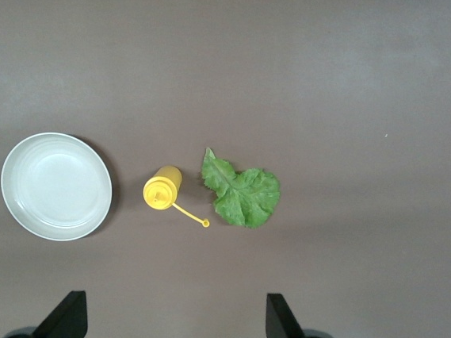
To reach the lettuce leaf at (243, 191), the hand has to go right.
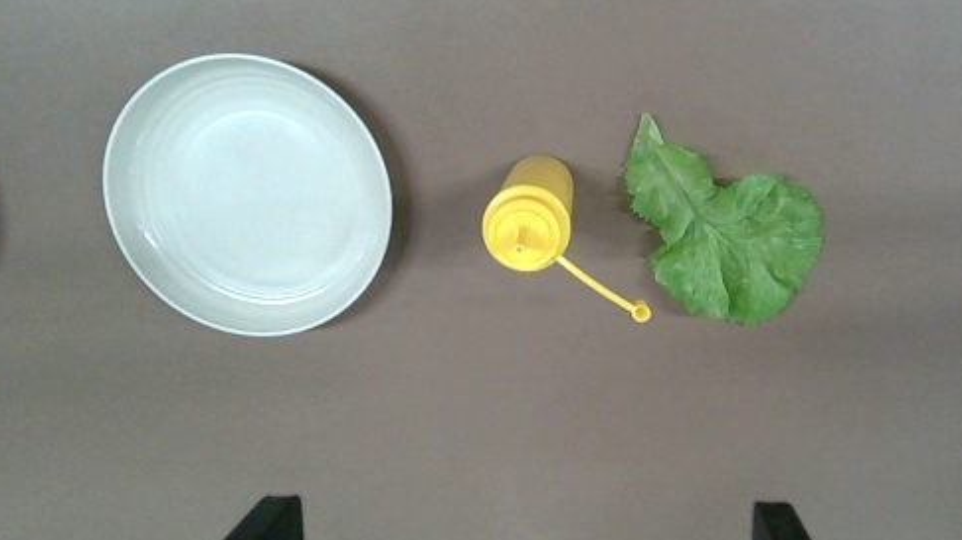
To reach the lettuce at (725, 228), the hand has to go right.
